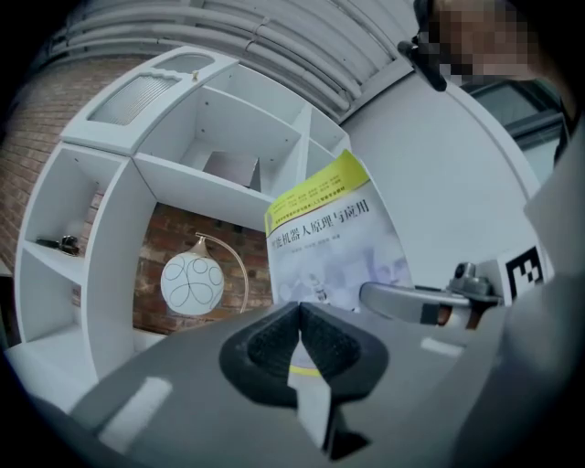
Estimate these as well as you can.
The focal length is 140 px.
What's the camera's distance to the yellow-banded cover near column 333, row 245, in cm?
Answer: 15.7
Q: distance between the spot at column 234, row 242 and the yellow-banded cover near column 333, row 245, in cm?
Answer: 47.4
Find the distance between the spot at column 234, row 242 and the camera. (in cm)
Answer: 52.9
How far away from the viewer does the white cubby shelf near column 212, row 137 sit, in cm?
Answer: 44.7
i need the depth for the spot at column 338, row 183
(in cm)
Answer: 16.2
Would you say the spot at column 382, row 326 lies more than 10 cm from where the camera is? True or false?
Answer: false
